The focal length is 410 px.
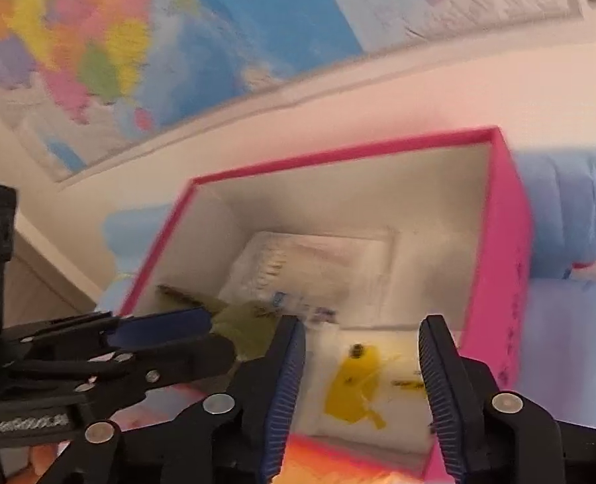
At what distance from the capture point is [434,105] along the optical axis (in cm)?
24.1

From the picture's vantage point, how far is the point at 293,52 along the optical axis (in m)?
0.256

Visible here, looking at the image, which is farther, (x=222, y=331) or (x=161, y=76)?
(x=161, y=76)

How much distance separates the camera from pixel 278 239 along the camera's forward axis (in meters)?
0.378

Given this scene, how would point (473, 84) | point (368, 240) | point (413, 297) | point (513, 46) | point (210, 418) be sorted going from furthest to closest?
1. point (368, 240)
2. point (413, 297)
3. point (473, 84)
4. point (513, 46)
5. point (210, 418)

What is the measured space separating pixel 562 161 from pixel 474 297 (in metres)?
0.129

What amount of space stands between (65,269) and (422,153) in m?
1.540

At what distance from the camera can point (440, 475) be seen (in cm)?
12.5

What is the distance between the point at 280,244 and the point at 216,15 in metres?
0.204

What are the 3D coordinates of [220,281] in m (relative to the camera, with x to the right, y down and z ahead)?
(-0.076, 0.038, 0.393)

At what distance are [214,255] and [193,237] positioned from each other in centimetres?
2.9

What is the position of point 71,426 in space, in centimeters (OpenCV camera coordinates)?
(-8.0, 6.2, 11.4)

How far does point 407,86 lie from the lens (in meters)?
0.239

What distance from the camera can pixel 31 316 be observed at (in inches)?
50.71

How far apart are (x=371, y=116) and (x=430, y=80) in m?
0.056

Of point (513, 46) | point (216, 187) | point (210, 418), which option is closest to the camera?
point (210, 418)

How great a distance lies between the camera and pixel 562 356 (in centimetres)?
19.0

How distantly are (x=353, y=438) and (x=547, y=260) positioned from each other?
0.171 meters

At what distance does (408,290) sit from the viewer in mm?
274

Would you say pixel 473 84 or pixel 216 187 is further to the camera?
pixel 216 187

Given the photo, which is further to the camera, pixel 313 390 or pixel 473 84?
pixel 313 390

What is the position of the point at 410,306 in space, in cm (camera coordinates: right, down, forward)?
(7.5, 4.4, 26.6)

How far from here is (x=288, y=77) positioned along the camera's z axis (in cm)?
27.6
